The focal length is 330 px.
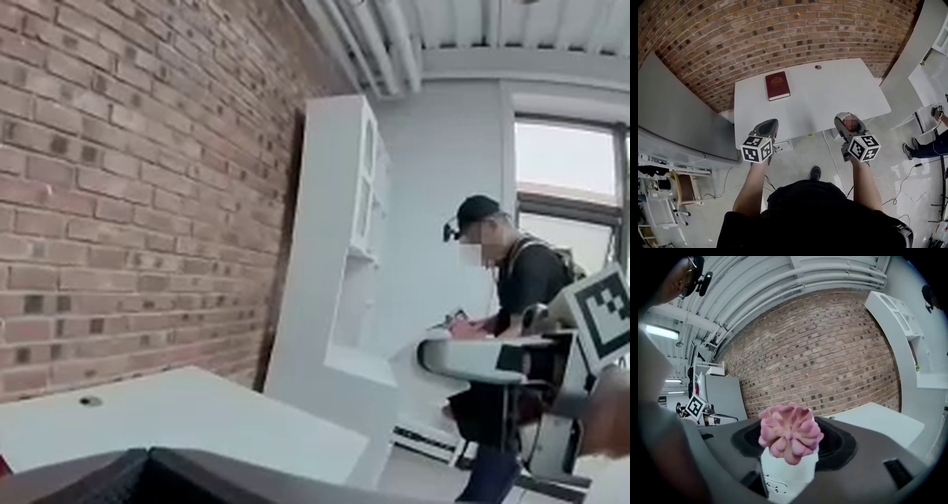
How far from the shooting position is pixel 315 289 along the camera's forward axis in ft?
4.941

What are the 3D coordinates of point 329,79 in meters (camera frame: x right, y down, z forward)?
(0.148, -1.069, 2.130)

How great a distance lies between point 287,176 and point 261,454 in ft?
4.078

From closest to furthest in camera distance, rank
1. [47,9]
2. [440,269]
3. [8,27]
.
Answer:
[8,27], [47,9], [440,269]

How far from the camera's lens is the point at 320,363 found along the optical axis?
1.465m

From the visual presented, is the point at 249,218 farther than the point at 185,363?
Yes

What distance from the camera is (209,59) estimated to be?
1.010m

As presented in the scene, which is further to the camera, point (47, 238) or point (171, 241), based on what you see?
point (171, 241)

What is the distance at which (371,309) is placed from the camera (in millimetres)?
2660

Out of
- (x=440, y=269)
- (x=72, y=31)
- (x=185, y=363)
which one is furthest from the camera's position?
(x=440, y=269)

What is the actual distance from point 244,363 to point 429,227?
1.799 meters

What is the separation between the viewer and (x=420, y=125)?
2.789m

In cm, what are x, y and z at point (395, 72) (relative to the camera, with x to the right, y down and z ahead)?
(64.2, -125.1, 246.2)

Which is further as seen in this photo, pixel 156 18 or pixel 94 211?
pixel 156 18

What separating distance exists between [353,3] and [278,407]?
1934 mm

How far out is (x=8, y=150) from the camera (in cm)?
43.6

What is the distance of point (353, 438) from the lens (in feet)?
2.820

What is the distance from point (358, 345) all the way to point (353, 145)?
1168mm

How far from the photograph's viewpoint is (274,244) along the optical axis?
5.102 feet

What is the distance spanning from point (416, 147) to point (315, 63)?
3.837 feet

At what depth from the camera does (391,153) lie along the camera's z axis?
9.209 feet

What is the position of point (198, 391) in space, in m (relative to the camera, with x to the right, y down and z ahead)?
(-0.306, 0.402, 0.870)

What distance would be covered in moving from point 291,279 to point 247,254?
11.29 inches
